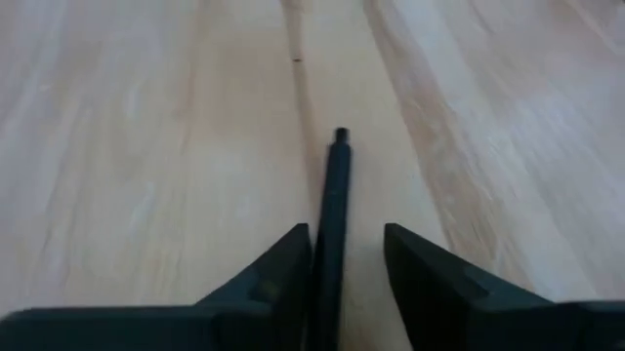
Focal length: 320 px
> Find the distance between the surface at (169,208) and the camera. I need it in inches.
3.7
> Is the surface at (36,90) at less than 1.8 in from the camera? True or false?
false
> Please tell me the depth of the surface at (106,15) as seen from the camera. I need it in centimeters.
13.3
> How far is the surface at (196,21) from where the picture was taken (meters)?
0.133
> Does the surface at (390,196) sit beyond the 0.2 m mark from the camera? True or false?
false
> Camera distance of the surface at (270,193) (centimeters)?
9.6
